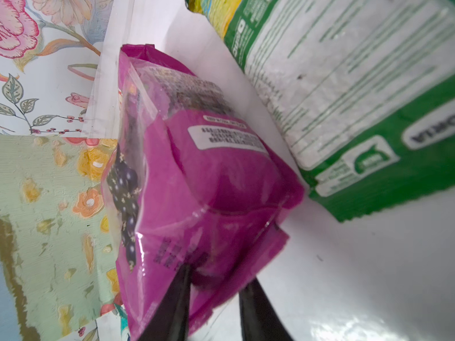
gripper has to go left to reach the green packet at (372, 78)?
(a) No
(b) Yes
a
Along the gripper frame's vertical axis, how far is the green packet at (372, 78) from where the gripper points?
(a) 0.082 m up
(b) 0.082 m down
a
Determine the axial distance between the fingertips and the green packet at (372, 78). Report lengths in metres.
0.005 m
